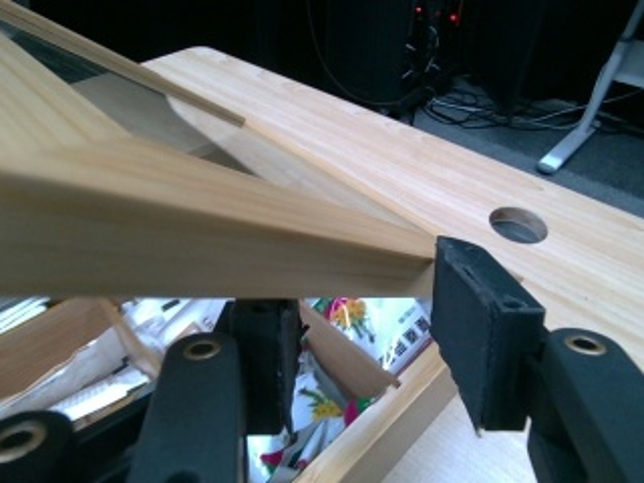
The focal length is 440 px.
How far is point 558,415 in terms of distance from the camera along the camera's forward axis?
0.062 m

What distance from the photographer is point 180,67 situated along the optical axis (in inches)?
24.13

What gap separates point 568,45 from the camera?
1790mm

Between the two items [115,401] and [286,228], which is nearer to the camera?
[286,228]

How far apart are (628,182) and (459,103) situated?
30.30 inches

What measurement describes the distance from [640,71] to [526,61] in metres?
0.455

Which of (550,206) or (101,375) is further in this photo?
(550,206)

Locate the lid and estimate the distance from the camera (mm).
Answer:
[155,220], 50 mm

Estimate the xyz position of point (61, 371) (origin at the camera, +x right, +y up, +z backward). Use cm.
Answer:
(-12.5, -6.2, -21.1)

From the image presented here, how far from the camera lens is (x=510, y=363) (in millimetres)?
72

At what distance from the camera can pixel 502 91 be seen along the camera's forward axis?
5.571 feet

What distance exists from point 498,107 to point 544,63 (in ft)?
1.085

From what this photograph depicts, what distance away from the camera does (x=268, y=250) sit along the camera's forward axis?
0.212ft

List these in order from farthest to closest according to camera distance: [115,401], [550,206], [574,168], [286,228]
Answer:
1. [574,168]
2. [550,206]
3. [115,401]
4. [286,228]

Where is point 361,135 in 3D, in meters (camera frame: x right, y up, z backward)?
(0.044, 0.117, -0.485)

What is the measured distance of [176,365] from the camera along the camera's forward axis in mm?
65

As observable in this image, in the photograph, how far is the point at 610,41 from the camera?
1.678 m

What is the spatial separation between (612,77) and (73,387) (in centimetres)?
195.8
